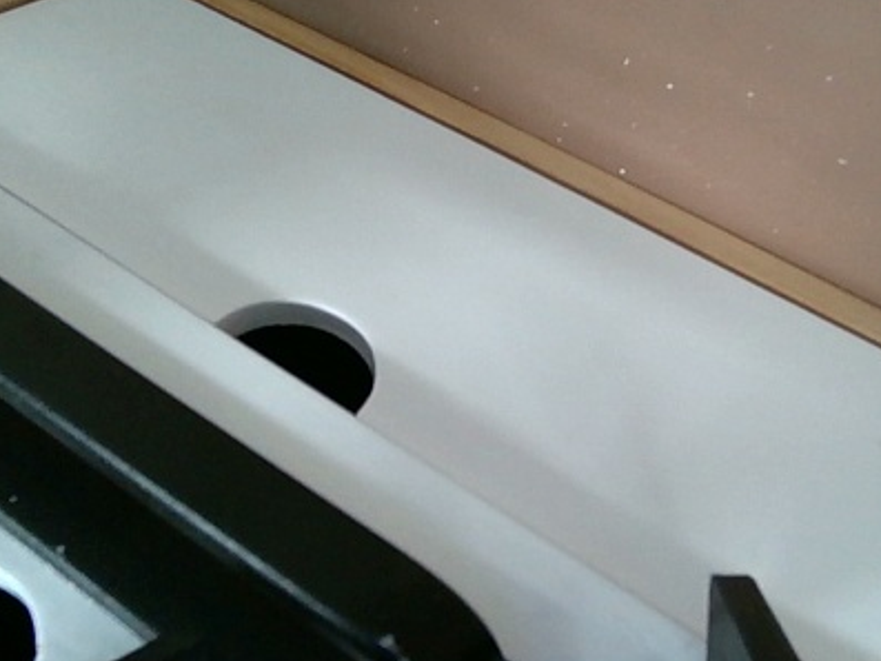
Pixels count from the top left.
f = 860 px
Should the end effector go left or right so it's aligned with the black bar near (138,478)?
Left

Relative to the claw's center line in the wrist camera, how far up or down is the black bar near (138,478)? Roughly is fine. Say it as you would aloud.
Up by thirty-five millimetres

